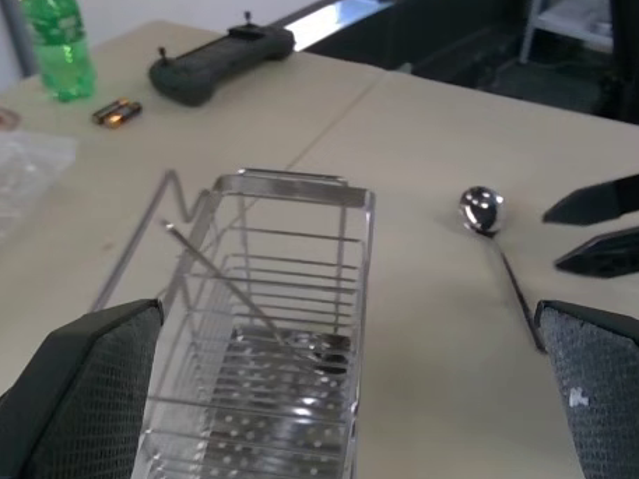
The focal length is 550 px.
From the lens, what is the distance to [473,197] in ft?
1.570

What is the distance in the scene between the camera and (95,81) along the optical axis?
26.91 inches

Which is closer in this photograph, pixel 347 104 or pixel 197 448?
pixel 197 448

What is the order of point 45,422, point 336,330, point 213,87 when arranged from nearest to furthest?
point 45,422
point 336,330
point 213,87

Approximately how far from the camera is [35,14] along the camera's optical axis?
59.0 centimetres

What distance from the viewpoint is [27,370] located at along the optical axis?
0.220 ft

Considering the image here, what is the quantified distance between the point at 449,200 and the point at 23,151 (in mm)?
367

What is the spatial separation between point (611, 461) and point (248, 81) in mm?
679

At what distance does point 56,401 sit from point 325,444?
0.269 meters

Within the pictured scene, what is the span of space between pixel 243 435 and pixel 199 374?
0.043 metres

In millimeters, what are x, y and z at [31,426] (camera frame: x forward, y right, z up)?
(58, -32, -21)

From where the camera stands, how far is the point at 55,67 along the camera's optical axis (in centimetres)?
61.8

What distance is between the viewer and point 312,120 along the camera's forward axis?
24.99 inches

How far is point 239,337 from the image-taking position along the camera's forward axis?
1.172ft

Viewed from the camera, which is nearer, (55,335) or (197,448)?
(55,335)

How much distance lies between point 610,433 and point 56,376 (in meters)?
0.077

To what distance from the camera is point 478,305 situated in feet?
1.340

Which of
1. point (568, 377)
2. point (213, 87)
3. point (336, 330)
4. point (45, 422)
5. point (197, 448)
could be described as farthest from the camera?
point (213, 87)

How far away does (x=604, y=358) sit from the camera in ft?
0.267

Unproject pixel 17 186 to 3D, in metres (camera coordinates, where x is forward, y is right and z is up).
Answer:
(0.423, -0.237, 0.042)

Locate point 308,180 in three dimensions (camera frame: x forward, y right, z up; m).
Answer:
(0.279, -0.006, 0.029)

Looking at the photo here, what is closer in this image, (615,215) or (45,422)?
(45,422)

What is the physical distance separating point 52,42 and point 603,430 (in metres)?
0.665
